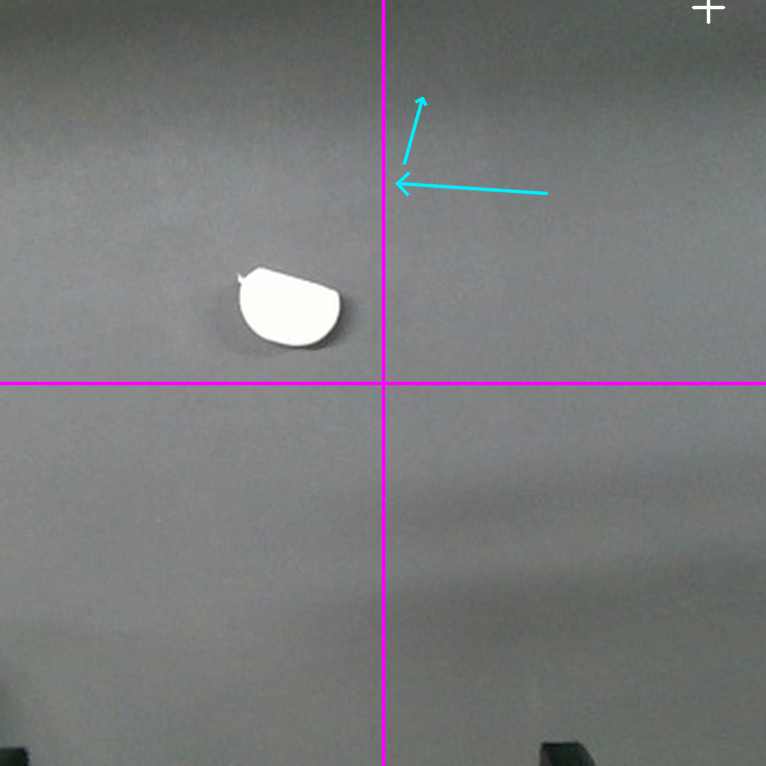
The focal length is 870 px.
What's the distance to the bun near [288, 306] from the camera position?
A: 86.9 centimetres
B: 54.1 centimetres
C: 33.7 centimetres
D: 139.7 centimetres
B
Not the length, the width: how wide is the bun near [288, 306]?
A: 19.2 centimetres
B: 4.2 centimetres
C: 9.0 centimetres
B
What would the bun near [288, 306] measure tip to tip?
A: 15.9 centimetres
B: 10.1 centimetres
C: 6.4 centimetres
C
